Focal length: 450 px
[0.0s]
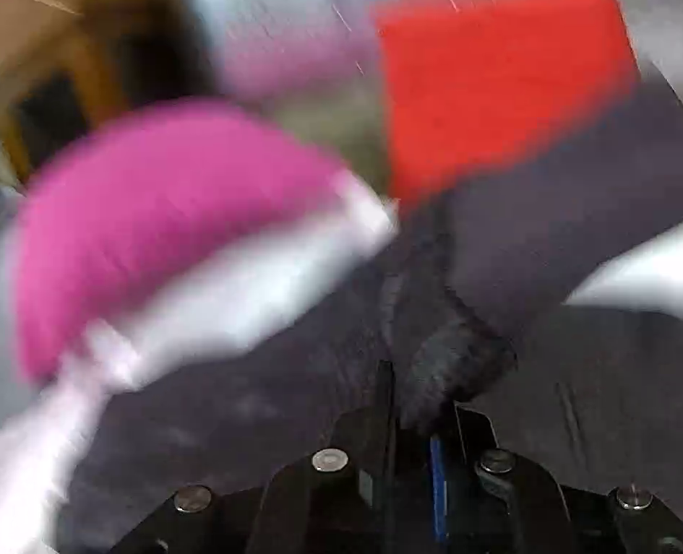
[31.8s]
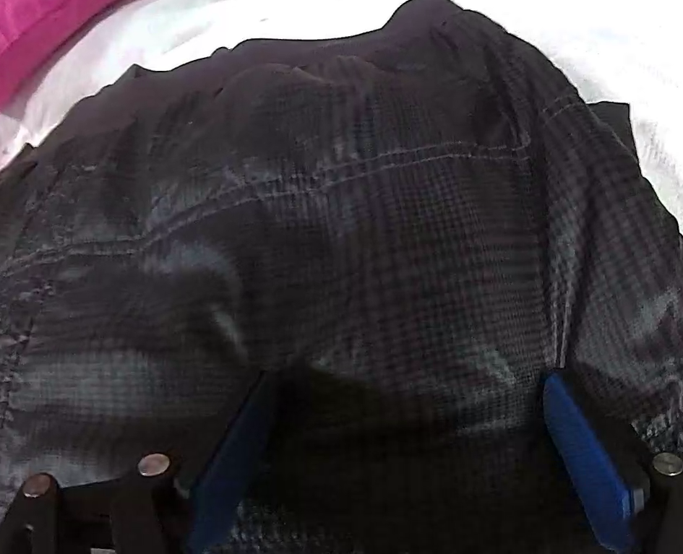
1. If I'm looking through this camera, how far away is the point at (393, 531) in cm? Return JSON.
{"value_cm": 9.3}
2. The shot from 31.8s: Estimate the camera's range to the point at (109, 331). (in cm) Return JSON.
{"value_cm": 13.8}
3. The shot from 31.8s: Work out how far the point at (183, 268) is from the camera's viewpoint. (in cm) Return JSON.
{"value_cm": 14.8}
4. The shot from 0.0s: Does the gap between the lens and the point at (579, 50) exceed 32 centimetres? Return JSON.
{"value": true}
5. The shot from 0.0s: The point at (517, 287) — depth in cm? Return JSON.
{"value_cm": 11.3}
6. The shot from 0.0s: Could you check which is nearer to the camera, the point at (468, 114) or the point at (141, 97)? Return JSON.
{"value": "point at (468, 114)"}
